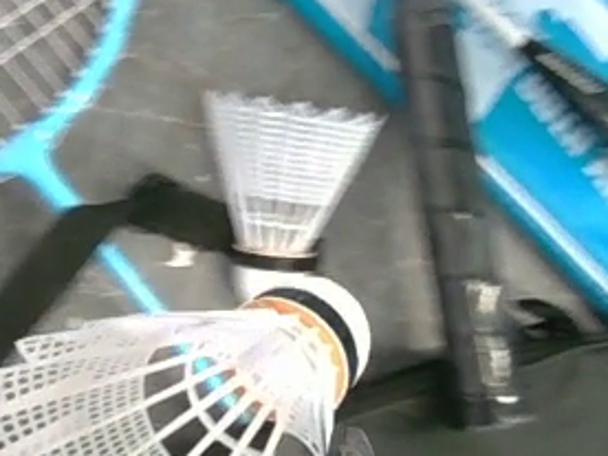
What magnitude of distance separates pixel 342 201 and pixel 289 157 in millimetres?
59

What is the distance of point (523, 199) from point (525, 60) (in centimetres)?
5.6

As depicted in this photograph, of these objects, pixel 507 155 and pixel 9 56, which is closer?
pixel 9 56

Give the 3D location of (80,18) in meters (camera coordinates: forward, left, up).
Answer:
(0.348, 0.078, 0.073)

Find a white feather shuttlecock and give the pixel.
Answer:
(161, 435)

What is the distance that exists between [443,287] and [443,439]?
0.057 meters

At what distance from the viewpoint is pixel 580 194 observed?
0.402 meters

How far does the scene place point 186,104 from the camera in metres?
0.372

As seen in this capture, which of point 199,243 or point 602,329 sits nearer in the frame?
point 199,243

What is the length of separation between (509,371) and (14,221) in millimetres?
186

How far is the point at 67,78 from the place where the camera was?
1.122 ft

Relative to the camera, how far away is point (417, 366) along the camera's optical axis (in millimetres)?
357

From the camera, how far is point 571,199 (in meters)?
0.400

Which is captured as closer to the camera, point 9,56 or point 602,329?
point 9,56

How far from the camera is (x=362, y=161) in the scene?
1.281 feet

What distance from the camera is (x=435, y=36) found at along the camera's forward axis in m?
0.347

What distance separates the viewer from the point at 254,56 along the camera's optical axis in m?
0.383

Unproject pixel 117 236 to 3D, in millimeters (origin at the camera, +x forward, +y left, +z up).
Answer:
(355, 68, -4)
